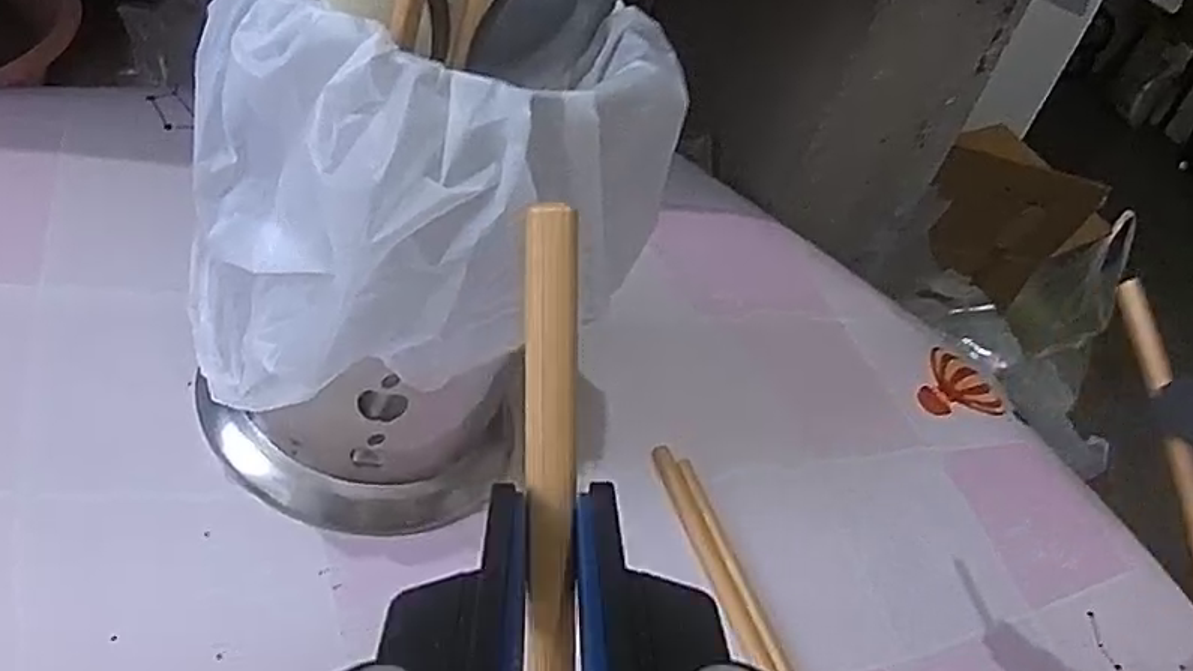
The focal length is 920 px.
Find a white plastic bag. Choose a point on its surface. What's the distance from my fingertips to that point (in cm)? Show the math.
Where the fingertips would meet: pixel (551, 527), depth ≈ 13.1 cm
White plastic bag: pixel (366, 182), depth ≈ 20.4 cm
Ahead = object depth - fingertip depth = 20.4 - 13.1 = 7.3 cm
Right of the fingertips ≈ -4.2 cm
Down from the fingertips ≈ -5.8 cm
Total distance = √(ahead² + right² + down²) = √(7.3² + (-4.2)² + (-5.8)²) = 10.2 cm
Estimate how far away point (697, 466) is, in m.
0.374
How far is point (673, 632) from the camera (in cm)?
9.1
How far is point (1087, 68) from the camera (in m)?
3.805
